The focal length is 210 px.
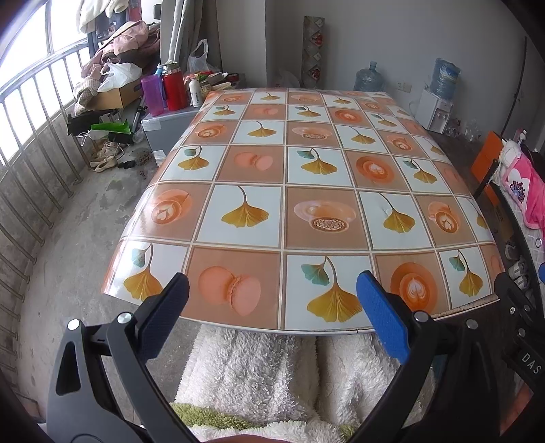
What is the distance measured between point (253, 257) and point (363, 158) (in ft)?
0.814

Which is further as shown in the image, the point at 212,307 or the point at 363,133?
the point at 363,133

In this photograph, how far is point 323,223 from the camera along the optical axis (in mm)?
238

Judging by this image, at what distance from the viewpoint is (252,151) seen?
1.085 feet

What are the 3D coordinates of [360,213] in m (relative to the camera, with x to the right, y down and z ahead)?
(0.110, -0.004, 0.248)

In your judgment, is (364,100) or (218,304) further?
(364,100)

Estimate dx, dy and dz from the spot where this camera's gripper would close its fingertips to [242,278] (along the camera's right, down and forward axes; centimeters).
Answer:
(-3.0, 2.5, 6.6)

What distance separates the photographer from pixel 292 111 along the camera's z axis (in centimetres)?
43.7

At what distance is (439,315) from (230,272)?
0.778ft

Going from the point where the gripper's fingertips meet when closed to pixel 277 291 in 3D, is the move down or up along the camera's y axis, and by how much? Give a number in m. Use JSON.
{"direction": "down", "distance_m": 0.036}

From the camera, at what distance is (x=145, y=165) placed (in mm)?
1132

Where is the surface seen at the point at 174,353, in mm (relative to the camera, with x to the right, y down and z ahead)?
(-326, 449, 522)

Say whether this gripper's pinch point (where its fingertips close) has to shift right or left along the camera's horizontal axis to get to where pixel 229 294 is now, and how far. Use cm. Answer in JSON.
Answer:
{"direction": "left", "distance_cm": 4.2}

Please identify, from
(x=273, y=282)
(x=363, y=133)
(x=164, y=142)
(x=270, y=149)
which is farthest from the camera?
(x=164, y=142)

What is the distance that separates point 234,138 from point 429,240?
1.164ft

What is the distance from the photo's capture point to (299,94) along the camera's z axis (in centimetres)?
51.5

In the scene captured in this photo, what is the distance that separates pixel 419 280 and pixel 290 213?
17.4cm

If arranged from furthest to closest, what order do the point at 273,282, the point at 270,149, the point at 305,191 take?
the point at 270,149 > the point at 305,191 > the point at 273,282

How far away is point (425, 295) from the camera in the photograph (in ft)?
0.573

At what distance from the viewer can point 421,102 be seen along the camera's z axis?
144.5 centimetres

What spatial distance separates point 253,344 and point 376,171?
0.298m

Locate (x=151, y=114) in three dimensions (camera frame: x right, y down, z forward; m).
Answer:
(-0.490, -0.408, 0.657)

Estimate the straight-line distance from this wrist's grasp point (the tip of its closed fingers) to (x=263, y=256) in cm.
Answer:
8.2

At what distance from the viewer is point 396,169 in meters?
0.307

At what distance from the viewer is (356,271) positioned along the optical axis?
0.200m

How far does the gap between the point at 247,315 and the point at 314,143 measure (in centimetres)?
29.6
